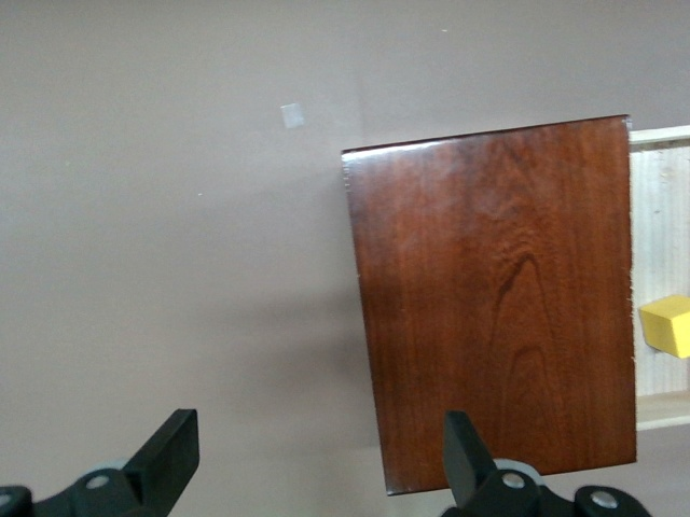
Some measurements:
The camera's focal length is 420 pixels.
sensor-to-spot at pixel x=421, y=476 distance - 41.3 cm
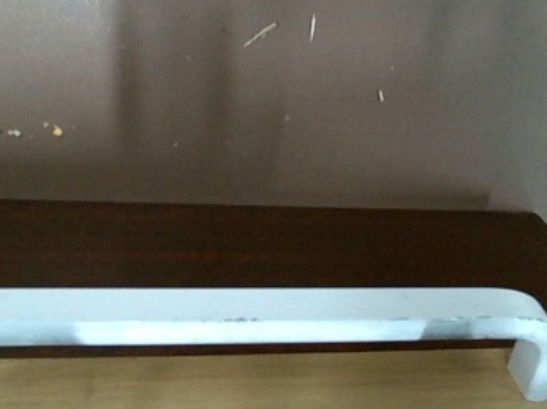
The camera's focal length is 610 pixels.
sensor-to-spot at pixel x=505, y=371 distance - 19.9 cm
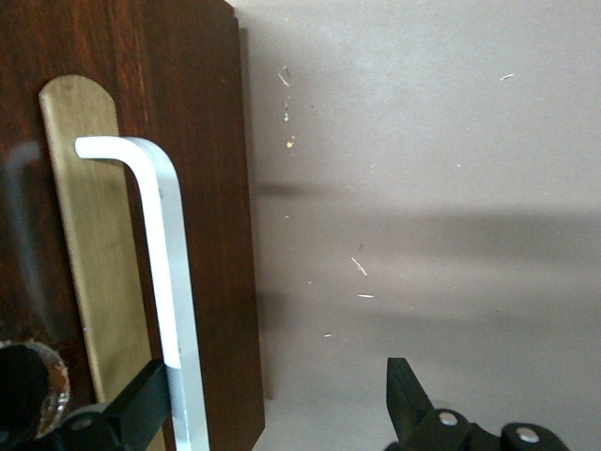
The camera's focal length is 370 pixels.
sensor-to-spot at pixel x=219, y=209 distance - 23.0 cm
